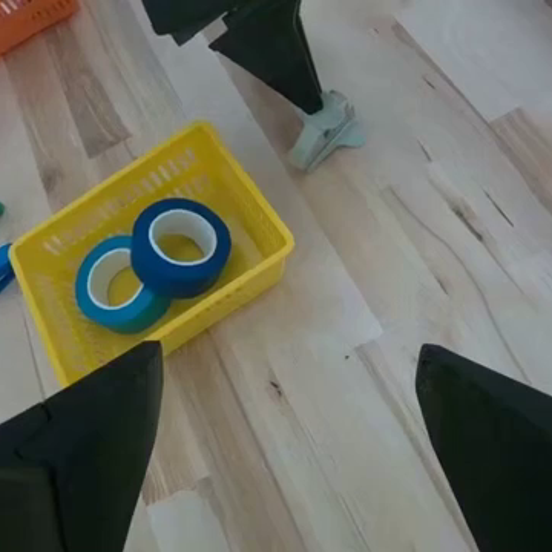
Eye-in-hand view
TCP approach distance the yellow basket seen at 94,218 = 0.23m
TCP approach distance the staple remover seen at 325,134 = 0.24m
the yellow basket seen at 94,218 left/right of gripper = left
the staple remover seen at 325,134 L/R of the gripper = right
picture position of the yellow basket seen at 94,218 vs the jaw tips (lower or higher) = higher
